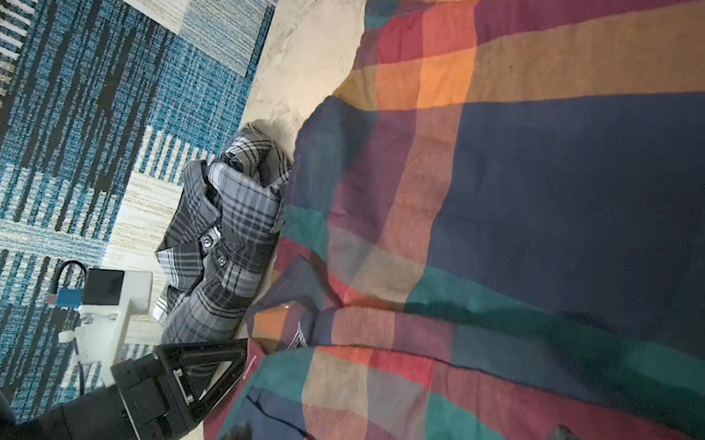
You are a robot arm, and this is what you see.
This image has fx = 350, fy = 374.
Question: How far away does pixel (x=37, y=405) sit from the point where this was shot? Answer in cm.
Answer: 56.2 centimeters.

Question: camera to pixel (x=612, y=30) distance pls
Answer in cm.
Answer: 16.5 centimeters.

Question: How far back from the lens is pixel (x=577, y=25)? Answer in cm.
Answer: 17.8 centimeters.

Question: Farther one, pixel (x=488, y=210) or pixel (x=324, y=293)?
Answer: Pixel (x=324, y=293).

